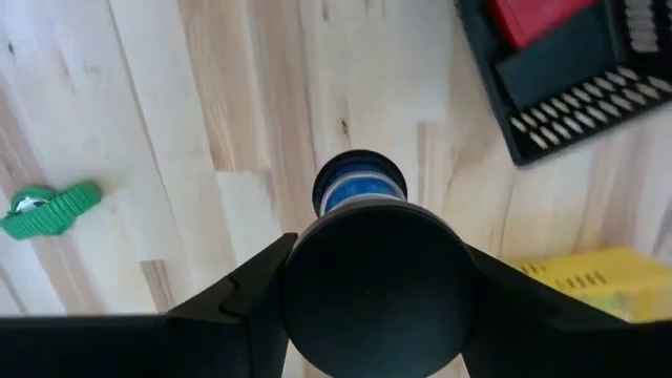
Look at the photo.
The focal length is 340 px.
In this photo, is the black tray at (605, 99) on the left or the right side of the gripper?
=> Right.
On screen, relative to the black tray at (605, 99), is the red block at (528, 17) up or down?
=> Up.
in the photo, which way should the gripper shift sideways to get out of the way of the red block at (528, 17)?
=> Left.
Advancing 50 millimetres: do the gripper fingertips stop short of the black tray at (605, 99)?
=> Yes.
